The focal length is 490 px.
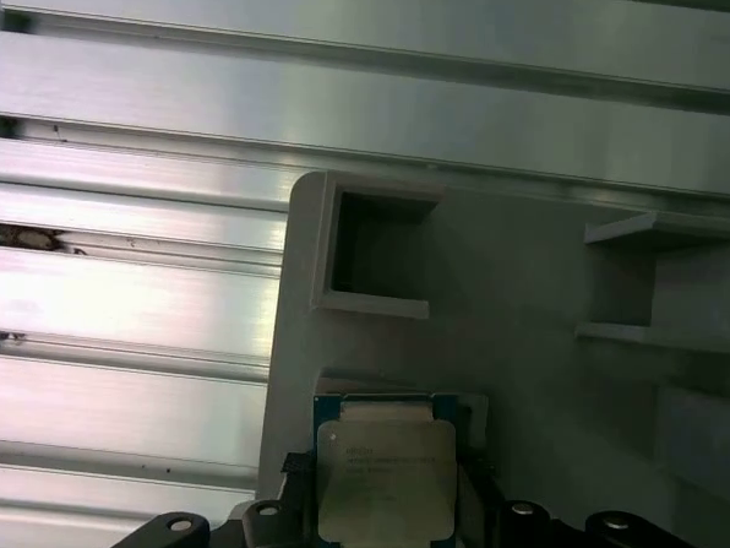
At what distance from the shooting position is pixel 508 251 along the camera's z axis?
0.570 feet

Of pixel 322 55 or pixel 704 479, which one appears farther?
pixel 322 55

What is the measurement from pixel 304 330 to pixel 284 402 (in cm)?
2.6

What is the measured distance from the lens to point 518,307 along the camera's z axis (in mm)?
173

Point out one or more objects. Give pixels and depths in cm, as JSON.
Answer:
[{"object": "fixture plate", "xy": [517, 292], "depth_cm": 17.3}, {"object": "square walled pocket", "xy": [376, 261], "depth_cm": 17.2}, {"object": "cpu", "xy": [387, 481], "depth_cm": 14.2}]

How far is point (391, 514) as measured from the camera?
14.2 centimetres

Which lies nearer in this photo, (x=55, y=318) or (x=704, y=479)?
(x=704, y=479)

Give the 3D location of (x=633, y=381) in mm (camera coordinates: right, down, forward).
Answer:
(97, 39, 174)

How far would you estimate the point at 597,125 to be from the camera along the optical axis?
0.601 feet

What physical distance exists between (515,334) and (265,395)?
9.2 centimetres

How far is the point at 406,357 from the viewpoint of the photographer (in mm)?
171

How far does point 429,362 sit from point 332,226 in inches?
2.58

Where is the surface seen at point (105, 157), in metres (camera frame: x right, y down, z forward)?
(-0.095, -0.043, 0.177)

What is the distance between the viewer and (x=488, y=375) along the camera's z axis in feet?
0.564

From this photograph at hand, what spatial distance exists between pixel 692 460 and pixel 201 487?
169 millimetres

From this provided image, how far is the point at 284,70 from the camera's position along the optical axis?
0.589ft

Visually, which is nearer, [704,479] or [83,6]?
[704,479]

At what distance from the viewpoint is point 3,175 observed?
0.576ft
